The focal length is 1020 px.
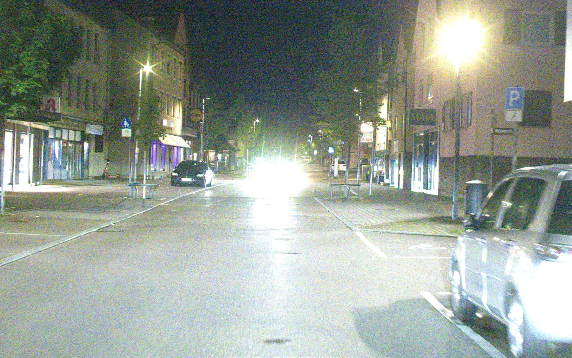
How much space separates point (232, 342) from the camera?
8.81 metres

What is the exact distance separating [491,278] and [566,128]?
29230mm

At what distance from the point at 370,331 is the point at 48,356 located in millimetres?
3044

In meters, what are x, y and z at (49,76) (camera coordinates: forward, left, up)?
(24.23, 5.58, 2.34)

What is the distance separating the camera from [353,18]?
41.5 meters

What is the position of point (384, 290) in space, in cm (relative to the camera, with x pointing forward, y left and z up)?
(1258, -123, -141)

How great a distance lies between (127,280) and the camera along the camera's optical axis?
13234mm

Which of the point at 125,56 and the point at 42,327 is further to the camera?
the point at 125,56

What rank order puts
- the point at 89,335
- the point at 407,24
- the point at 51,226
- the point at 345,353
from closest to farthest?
the point at 345,353 < the point at 89,335 < the point at 51,226 < the point at 407,24

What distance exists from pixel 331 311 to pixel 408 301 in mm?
1256

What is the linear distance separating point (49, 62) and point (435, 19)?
29120 millimetres

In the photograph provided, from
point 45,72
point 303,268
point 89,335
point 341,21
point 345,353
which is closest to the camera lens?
point 345,353

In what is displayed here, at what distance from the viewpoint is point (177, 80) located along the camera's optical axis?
238 feet

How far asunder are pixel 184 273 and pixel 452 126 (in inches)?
1192

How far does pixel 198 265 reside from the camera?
15316mm

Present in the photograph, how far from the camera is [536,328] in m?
7.15

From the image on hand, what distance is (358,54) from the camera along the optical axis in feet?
136

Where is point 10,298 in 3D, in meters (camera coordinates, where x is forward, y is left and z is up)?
(11.36, 3.05, -1.36)

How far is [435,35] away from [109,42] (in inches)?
931

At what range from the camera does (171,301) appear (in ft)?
37.0

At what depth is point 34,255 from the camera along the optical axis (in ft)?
53.3

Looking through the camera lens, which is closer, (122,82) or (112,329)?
(112,329)

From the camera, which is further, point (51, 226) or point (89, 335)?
point (51, 226)
